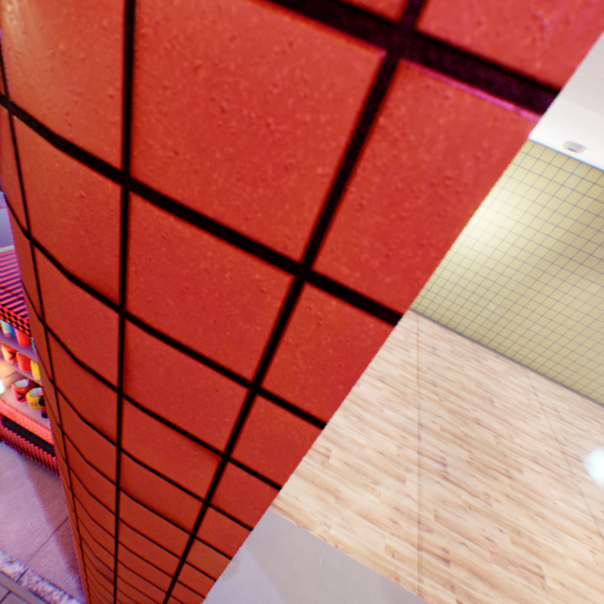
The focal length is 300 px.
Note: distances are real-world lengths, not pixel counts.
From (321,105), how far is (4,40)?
401 millimetres

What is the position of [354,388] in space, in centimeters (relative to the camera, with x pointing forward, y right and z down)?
(522, 91, 149)

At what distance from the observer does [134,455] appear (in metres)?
0.64

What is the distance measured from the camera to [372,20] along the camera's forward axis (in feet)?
0.68

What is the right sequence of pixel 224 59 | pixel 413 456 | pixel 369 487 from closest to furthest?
pixel 224 59 < pixel 369 487 < pixel 413 456

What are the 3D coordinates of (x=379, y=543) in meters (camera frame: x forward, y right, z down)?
(3.45, 0.89, 2.75)

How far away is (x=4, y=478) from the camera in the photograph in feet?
9.08

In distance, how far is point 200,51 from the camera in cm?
25

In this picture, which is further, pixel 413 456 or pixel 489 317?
pixel 489 317

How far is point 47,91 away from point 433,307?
864 cm

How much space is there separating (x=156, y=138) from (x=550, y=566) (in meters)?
6.14

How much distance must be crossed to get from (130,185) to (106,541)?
1.29 meters

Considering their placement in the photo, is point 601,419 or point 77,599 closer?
point 77,599

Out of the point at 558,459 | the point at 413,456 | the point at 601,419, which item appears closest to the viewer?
the point at 413,456

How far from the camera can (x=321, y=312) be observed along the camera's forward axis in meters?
0.33

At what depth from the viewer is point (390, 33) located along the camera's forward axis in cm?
21

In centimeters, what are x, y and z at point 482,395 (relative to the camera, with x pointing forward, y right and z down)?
(636, 380, 198)

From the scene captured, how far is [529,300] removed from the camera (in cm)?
725

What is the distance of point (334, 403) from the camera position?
0.38 metres

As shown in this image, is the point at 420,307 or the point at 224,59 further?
the point at 420,307

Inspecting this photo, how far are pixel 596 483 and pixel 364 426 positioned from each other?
4650 millimetres

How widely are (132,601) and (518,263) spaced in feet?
27.4

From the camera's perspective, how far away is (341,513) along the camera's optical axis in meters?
3.55
